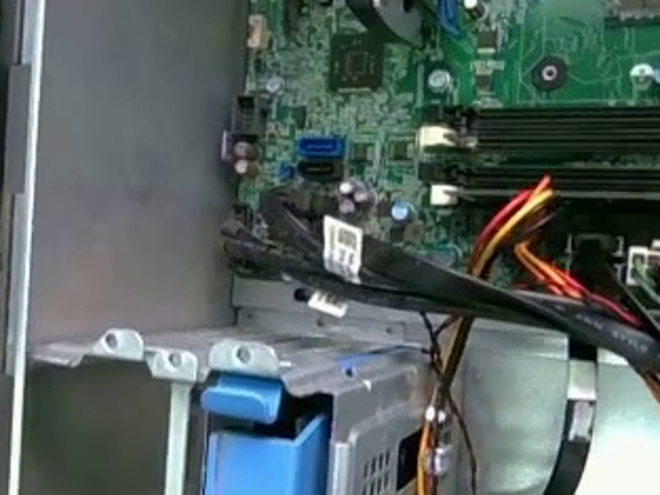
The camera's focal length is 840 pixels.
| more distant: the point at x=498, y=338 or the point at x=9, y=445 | point at x=498, y=338 |
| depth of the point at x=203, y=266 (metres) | 0.325 |
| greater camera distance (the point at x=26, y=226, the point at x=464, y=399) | point at x=464, y=399 |
